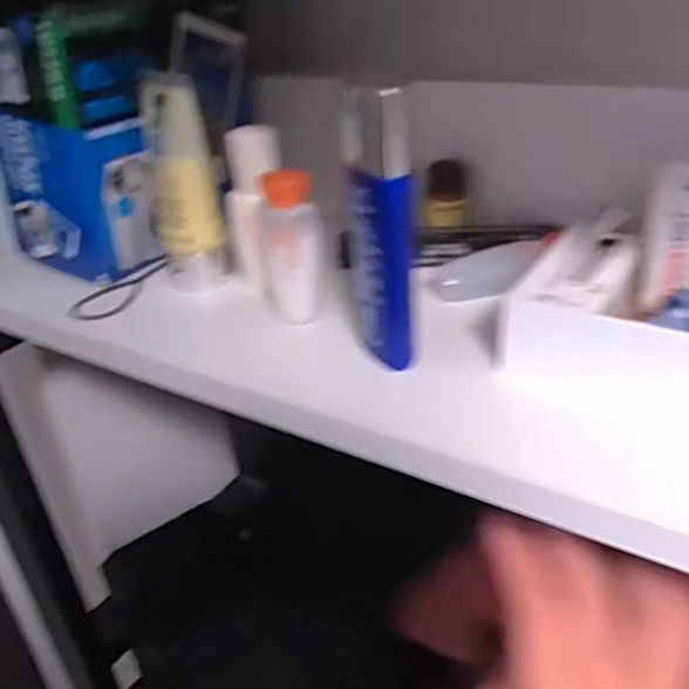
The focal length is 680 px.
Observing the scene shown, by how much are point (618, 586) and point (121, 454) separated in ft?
1.319

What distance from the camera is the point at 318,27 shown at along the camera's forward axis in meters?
0.422

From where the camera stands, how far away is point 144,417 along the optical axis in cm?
55.5

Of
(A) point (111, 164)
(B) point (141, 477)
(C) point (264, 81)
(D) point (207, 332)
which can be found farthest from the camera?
(B) point (141, 477)

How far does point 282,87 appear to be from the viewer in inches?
16.63

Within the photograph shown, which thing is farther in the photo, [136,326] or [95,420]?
[95,420]

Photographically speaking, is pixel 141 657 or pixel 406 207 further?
pixel 141 657

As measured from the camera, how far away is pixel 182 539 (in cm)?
54.3

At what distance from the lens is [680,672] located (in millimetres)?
249

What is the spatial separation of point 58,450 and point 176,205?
0.251 m

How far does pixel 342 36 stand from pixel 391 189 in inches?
9.33

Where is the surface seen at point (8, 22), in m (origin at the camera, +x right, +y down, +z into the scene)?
(-0.150, -0.143, 0.304)

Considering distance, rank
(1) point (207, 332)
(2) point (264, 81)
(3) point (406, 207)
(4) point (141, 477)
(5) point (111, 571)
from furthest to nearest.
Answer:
1. (4) point (141, 477)
2. (5) point (111, 571)
3. (2) point (264, 81)
4. (1) point (207, 332)
5. (3) point (406, 207)

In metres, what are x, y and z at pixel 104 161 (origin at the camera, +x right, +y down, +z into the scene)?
(-0.119, -0.091, 0.340)

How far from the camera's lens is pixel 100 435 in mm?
523

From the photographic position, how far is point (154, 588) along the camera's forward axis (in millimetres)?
525

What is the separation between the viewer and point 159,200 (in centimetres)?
34.0

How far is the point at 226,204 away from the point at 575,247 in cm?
16.4

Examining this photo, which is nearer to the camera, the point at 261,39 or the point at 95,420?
the point at 261,39

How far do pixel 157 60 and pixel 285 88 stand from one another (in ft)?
0.324

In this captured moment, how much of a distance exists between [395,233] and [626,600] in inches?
6.35

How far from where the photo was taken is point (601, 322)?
0.255 m

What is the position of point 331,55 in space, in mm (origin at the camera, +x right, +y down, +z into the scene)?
(-9, -183, 433)
